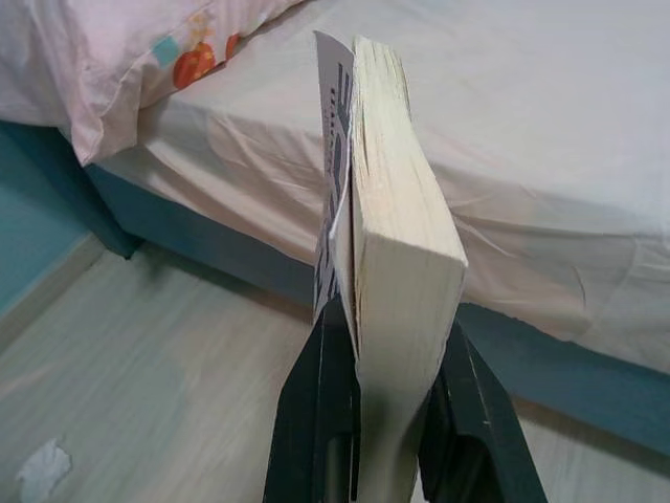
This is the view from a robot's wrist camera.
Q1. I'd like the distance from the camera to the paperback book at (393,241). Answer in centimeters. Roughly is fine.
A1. Depth: 6 centimeters.

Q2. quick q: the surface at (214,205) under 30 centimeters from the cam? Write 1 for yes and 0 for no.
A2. 0

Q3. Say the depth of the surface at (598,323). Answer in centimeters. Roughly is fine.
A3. 42 centimeters from the camera.

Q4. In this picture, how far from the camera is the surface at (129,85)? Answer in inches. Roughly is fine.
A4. Around 18 inches.

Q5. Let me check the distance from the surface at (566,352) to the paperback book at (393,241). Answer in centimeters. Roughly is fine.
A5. My estimate is 52 centimeters.

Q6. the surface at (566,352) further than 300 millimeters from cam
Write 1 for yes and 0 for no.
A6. 1

